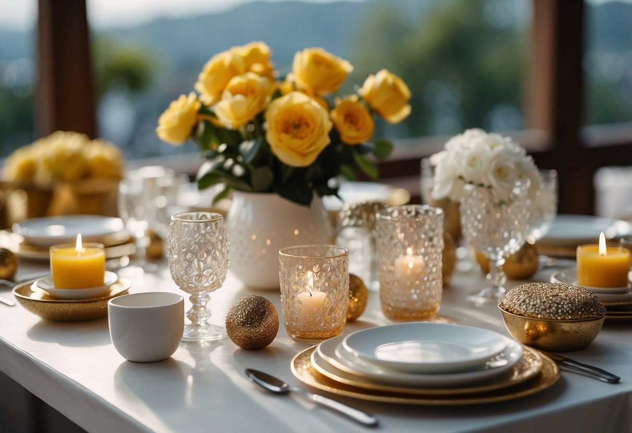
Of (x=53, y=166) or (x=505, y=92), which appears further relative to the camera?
(x=505, y=92)

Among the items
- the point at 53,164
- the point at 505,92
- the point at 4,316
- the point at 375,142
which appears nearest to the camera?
the point at 4,316

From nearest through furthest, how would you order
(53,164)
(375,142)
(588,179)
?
(375,142) → (53,164) → (588,179)

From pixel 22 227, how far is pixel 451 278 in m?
0.98

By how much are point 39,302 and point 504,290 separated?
0.79 meters

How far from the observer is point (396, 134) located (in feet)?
17.8

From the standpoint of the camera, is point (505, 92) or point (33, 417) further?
point (505, 92)

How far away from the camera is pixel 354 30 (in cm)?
675

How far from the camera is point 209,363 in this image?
38.2 inches

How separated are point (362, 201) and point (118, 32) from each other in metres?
2.69

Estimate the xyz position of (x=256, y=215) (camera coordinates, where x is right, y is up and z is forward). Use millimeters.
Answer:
(-108, 2, 1342)

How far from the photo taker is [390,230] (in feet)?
3.88

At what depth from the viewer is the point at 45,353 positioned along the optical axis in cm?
103

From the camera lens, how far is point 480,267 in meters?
1.51

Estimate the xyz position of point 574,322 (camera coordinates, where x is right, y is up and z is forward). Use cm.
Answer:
(33, -14, 95)

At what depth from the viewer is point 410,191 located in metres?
3.50

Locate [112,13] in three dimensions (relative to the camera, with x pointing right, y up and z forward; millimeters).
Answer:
(-963, 964, 3484)

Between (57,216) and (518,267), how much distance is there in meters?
1.31

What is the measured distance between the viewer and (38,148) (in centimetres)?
215

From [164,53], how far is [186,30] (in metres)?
0.18

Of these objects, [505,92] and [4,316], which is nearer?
[4,316]

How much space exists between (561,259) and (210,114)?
81 centimetres

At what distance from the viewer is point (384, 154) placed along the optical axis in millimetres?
1459
